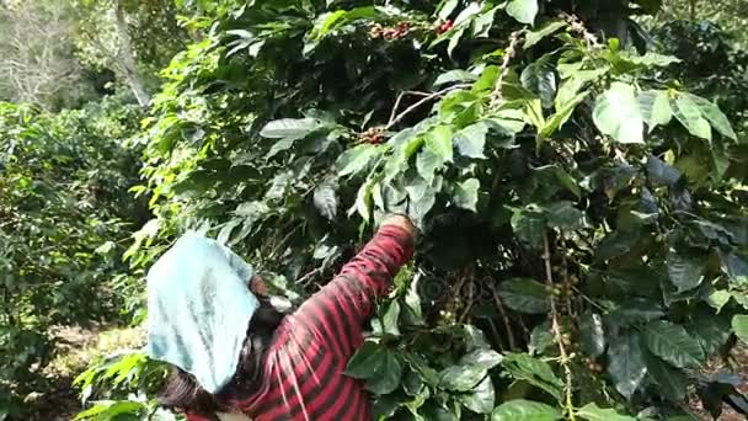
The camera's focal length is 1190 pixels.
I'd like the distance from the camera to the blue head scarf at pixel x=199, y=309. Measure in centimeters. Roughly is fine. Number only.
263

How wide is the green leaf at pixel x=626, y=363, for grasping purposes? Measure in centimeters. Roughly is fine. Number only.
8

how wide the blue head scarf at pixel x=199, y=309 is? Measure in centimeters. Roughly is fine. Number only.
25

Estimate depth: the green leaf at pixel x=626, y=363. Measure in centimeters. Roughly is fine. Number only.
262

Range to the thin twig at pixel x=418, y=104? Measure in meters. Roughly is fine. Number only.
2.85

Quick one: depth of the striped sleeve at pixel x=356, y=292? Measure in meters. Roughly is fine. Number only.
2.81

